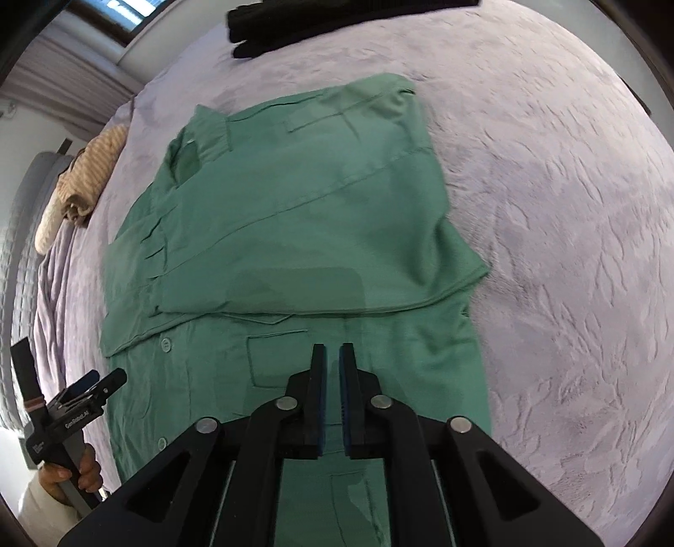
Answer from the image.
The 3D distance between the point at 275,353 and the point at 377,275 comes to nine centimetres.
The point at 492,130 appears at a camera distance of fourteen centimetres.
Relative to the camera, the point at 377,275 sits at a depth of sixteen centimetres.
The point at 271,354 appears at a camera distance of eighteen centimetres.
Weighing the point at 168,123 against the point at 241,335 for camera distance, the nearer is the point at 241,335.
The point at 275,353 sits eighteen centimetres from the camera.
